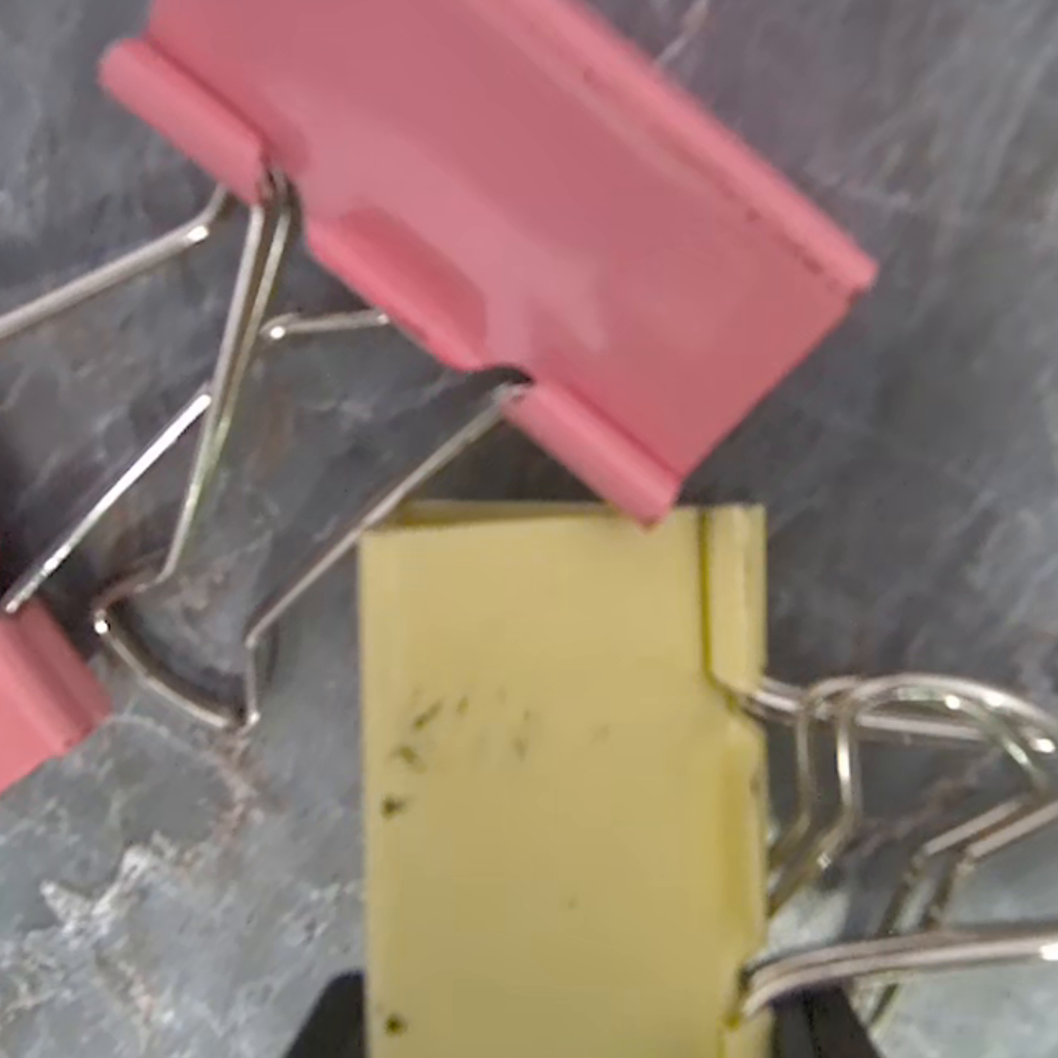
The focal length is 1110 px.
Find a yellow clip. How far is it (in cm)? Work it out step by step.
Position in the image: (563, 764)
Opposite edges: (369, 973), (740, 968)
Span in pixels = sqrt((740 - 369)^2 + (973 - 968)^2) = 371 px
Actual span: about 2.9 cm
Distance = focal length * actual span / span in pixels = 1110 * 2.9 / 371 = 8.7 cm
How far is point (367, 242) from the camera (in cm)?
8.0
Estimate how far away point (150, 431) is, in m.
0.11
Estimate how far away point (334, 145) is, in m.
0.08
